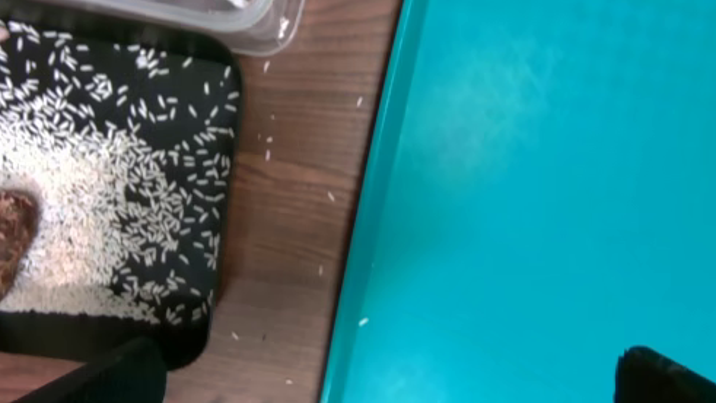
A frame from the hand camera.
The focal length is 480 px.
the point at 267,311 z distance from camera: 0.311 m
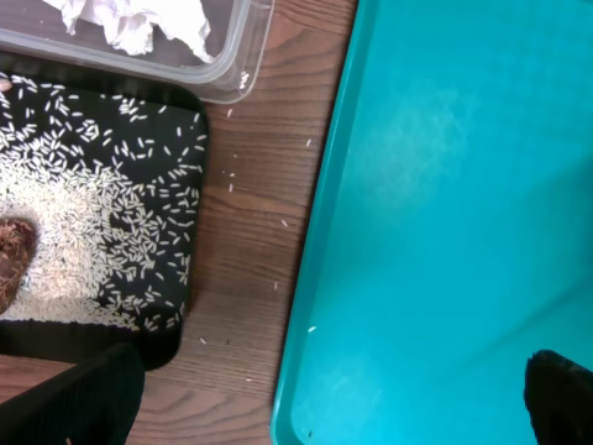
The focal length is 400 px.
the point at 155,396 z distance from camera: 0.322 m
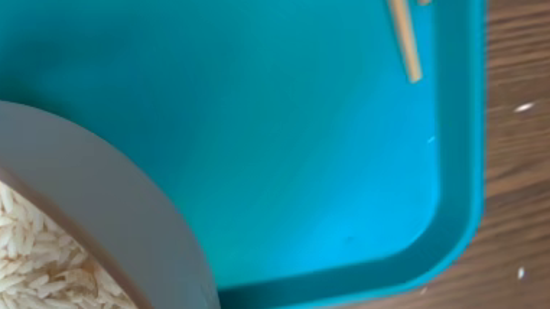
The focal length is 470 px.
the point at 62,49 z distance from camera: 0.209 m
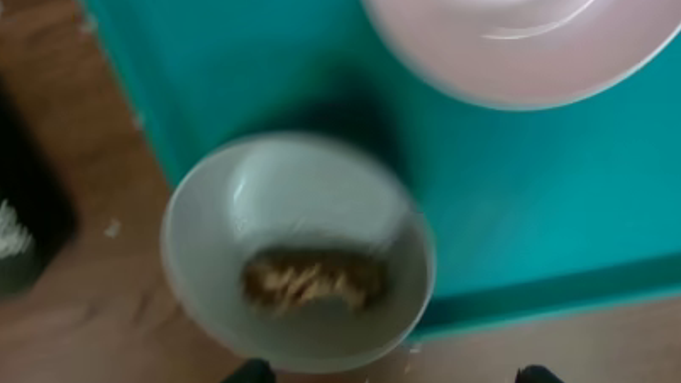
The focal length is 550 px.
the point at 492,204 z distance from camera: 0.265 m
